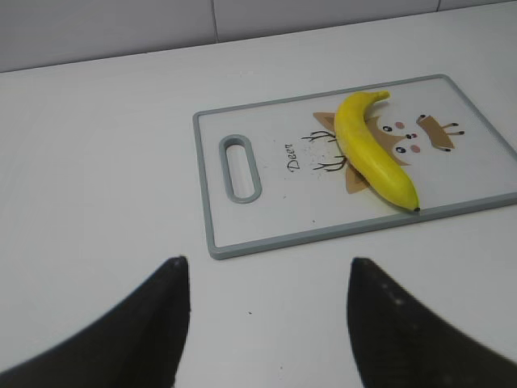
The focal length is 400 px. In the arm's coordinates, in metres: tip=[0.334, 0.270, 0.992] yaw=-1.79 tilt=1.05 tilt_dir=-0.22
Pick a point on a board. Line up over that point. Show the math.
Board: at (266, 219)
Going straight down, the gripper lands: below the image
Gap right in the image ≈ 0.004 m
Gap up in the image ≈ 0.186 m
Image right, in the arm's axes = (cos(yaw), sin(yaw)) = (cos(-1.79), sin(-1.79)) = (-0.217, -0.976)
Image up, in the arm's axes = (-sin(yaw), cos(yaw)) = (0.976, -0.217)
Move = gap right · image right + gap up · image up = 0.004 · (-0.217, -0.976) + 0.186 · (0.976, -0.217) = (0.181, -0.044) m
Goal = tip + move = (0.334, 0.270) + (0.181, -0.044) = (0.515, 0.226) m
Distance to move = √(0.181² + (-0.044)²) = 0.186 m
Lined up before the move (within 0.02 m)? 0.186 ≥ 0.02, so no
